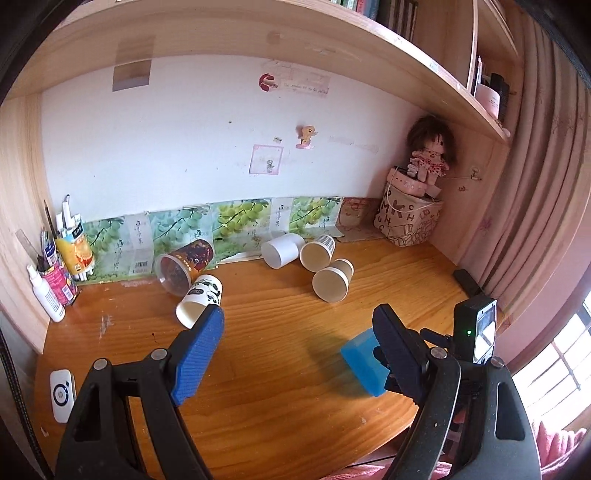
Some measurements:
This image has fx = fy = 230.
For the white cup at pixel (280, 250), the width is 5.9cm.
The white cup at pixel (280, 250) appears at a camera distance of 48.0cm.
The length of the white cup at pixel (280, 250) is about 10.0cm.
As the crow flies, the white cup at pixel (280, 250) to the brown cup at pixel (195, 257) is 17.5cm.
